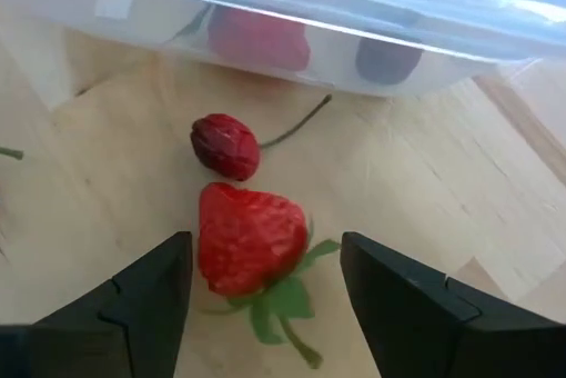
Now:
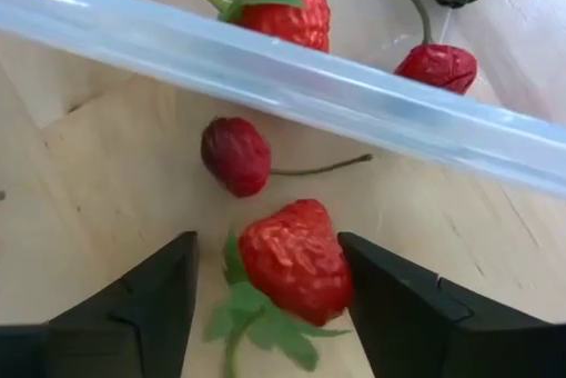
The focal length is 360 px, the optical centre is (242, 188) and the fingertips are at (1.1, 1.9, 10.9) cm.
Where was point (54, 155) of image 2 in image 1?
[64, 133]
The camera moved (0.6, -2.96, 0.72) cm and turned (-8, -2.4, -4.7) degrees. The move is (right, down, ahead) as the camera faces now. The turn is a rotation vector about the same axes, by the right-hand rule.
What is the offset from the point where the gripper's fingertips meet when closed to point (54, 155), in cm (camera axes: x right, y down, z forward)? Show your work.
In image 1: (64, 133)
Lens distortion: small
Without the rotation = (64, 133) rotated by (8, 2.4, 4.7) degrees = (84, 68)
Shift in y = 68 - 155 = -87 px
Pixels from centre = 68 - 188 = -120 px
Depth = (focal length × move down - pixels from centre × move ahead) / shift = (360 × (-2.96) - (-120) × 0.72) / (-87) = (-1065.6 - (-86.4)) / (-87) = -979.2 / (-87) = 11.3 cm
Right of the camera = (x - centre x) × depth / focal length = (54 - 242) × 11.3 / 360 = -5.9 cm
Down from the camera = (y - centre y) × depth / focal length = (155 - 188) × 11.3 / 360 = -1.0 cm
Offset = (right, down, depth) - fingertips = (-5.9, -1.0, 11.3) - (1.1, 1.9, 10.9) = (-7.0, -2.9, 0.4) cm
If I closed now, would that point be between the fingertips? no
